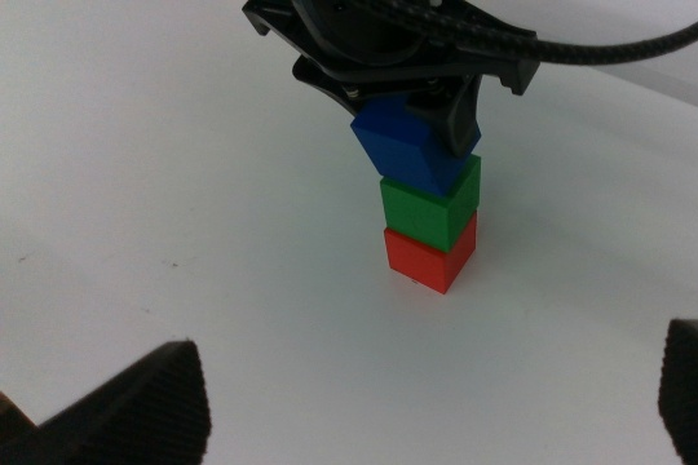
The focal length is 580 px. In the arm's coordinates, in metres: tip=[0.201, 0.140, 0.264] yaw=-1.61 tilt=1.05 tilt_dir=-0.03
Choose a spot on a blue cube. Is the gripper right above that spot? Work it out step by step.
Blue cube: at (407, 147)
Going straight down, the gripper lands: below the image
Error right in the image ≈ -0.012 m
Error up in the image ≈ 0.184 m
Image right, in the arm's axes = (cos(yaw), sin(yaw)) = (cos(-1.61), sin(-1.61)) = (-0.039, -0.999)
Image up, in the arm's axes = (-sin(yaw), cos(yaw)) = (0.999, -0.039)
Move = error right * image right + error up * image up = -0.012 * (-0.039, -0.999) + 0.184 * (0.999, -0.039) = (0.184, 0.005) m
Target = tip + move = (0.201, 0.140) + (0.184, 0.005) = (0.385, 0.145) m
Length of the move = sqrt(0.184^2 + 0.005^2) = 0.184 m
Lined up (within 0.02 m)? 0.184 >= 0.02, so no
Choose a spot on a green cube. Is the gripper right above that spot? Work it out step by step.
Green cube: at (431, 204)
Going straight down, the gripper lands: below the image
Error right in the image ≈ 0.000 m
Error up in the image ≈ 0.199 m
Image right, in the arm's axes = (cos(yaw), sin(yaw)) = (cos(-1.61), sin(-1.61)) = (-0.039, -0.999)
Image up, in the arm's axes = (-sin(yaw), cos(yaw)) = (0.999, -0.039)
Move = error right * image right + error up * image up = 0.000 * (-0.039, -0.999) + 0.199 * (0.999, -0.039) = (0.199, -0.008) m
Target = tip + move = (0.201, 0.140) + (0.199, -0.008) = (0.400, 0.132) m
Length of the move = sqrt(0.199^2 + (-0.008)^2) = 0.199 m
Lined up (within 0.02 m)? 0.199 >= 0.02, so no
